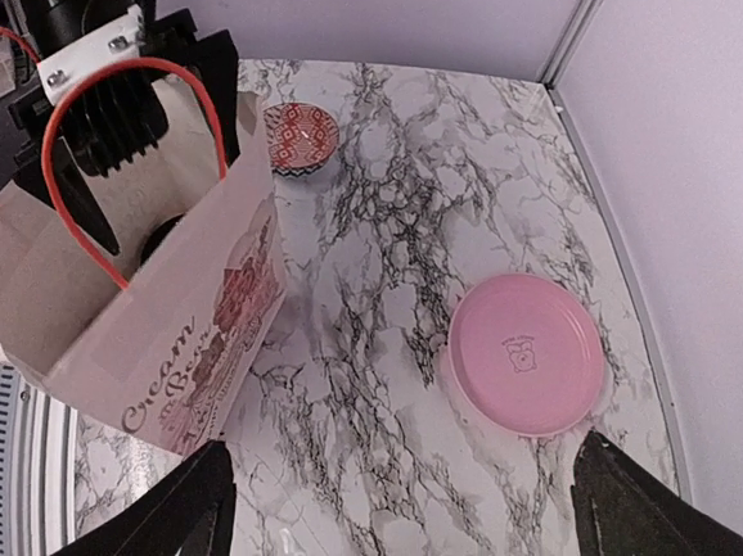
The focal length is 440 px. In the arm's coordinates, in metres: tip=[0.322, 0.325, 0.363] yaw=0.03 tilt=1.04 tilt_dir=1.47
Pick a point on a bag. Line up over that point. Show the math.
Bag: pixel (149, 357)
Spot straight below the gripper: (327, 490)
Offset right in the image ≈ -0.111 m
Offset up in the image ≈ 0.056 m
Image right, in the arm's axes = (cos(yaw), sin(yaw)) = (cos(0.03), sin(0.03)) = (1.000, 0.030)
Image up, in the arm's axes = (-sin(yaw), cos(yaw)) = (-0.030, 1.000)
Move = offset right × image right + offset up × image up = -0.111 × (1.000, 0.030) + 0.056 × (-0.030, 1.000) = (-0.113, 0.053) m
Goal = tip + move = (0.322, 0.325) + (-0.113, 0.053) = (0.209, 0.378) m
Length of the move = √((-0.113)² + 0.053²) = 0.125 m
Lined up already (within 0.02 m)? 0.125 ≥ 0.02, so no
